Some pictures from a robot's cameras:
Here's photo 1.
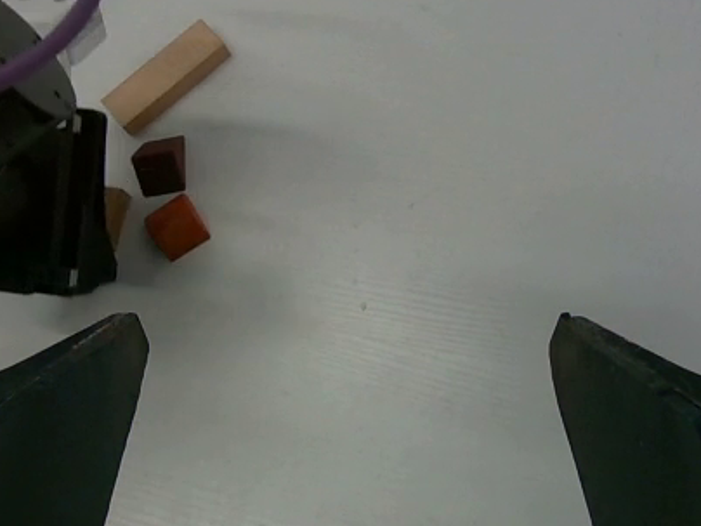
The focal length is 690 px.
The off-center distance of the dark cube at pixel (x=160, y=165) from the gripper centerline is 11.8 cm to the left.
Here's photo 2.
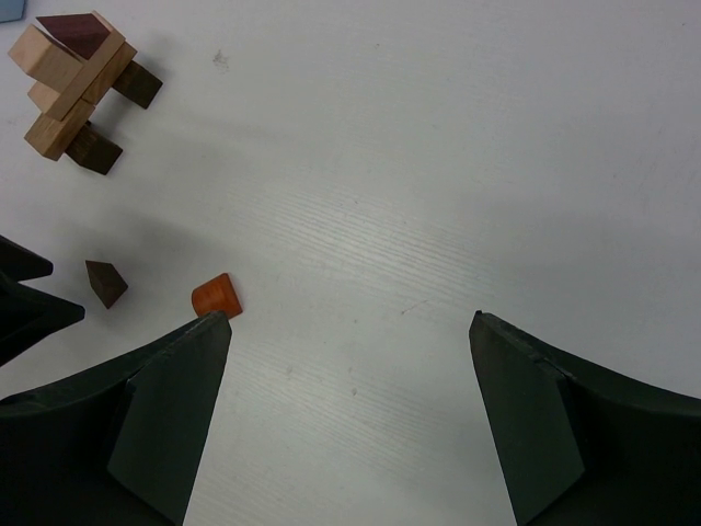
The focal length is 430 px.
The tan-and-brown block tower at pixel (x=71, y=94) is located 33.6 cm from the end effector's fingertips.
